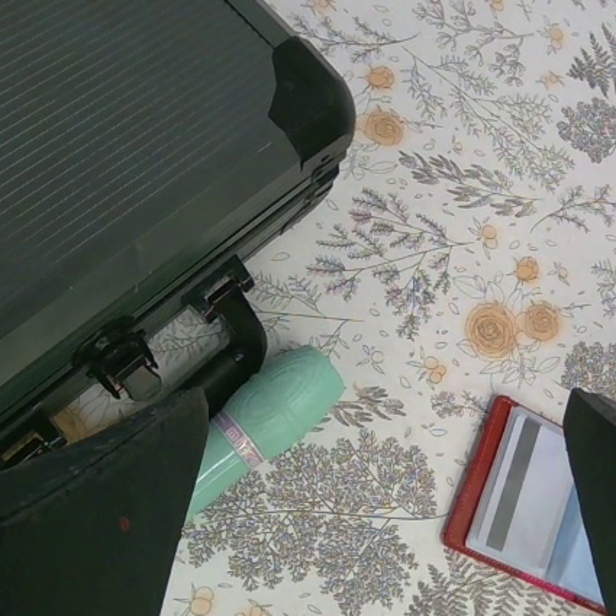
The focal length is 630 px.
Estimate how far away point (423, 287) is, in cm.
42.2
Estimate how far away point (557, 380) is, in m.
0.439
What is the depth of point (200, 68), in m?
0.283
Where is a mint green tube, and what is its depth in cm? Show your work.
Pixel: (279, 405)
Edges: (226, 405), (275, 456)
Size in pixels = sqrt((275 - 226)^2 + (456 - 405)^2) = 71 px
Real size: about 3.8 cm
Depth = focal length * real size / size in pixels = 630 * 3.8 / 71 = 33.7 cm
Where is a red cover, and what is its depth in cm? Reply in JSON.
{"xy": [465, 503], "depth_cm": 39.2}
